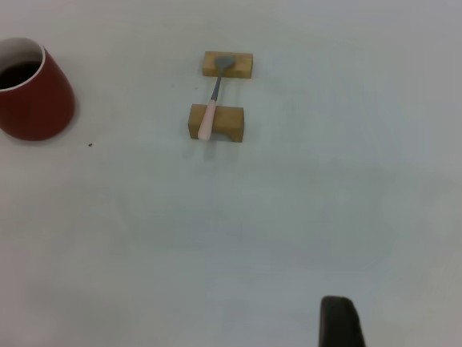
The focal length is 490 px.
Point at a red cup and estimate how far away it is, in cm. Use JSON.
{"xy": [31, 100], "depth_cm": 52.0}
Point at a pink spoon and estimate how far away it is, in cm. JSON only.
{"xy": [210, 109], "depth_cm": 55.1}
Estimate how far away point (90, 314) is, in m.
0.468
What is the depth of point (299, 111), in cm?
58.8
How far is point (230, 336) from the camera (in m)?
0.460
